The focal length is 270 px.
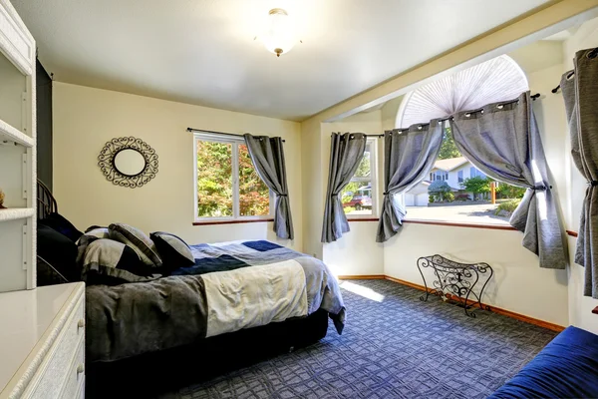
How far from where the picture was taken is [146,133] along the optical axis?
11.3 ft

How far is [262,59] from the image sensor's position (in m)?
2.59

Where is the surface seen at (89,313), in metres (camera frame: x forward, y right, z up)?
(1.52, -1.17, -0.64)

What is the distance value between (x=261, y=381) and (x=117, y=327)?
988 millimetres

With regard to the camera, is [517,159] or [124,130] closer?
[517,159]

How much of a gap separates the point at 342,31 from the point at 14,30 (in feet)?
6.47

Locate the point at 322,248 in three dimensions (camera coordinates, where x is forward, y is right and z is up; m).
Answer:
(4.17, 0.36, -0.76)

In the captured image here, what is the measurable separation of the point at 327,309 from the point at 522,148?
96.0 inches

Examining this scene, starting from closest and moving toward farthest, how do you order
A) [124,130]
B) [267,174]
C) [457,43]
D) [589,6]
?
[589,6]
[457,43]
[124,130]
[267,174]

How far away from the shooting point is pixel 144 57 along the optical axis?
8.29 feet

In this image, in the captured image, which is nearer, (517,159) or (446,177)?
(517,159)

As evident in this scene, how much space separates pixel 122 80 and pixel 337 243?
3.45m

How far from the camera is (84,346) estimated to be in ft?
4.40

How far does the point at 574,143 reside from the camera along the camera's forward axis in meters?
1.96

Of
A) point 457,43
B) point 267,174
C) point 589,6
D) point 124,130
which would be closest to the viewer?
point 589,6

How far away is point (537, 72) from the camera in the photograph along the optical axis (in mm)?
2650

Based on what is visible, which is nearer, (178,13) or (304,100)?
(178,13)

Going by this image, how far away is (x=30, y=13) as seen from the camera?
6.26 ft

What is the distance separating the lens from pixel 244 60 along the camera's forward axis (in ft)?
8.54

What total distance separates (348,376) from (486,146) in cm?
271

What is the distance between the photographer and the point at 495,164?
2.89 meters

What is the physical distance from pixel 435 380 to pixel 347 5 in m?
2.65

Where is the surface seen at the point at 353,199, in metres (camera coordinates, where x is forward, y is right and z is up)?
(4.34, 0.87, -0.01)
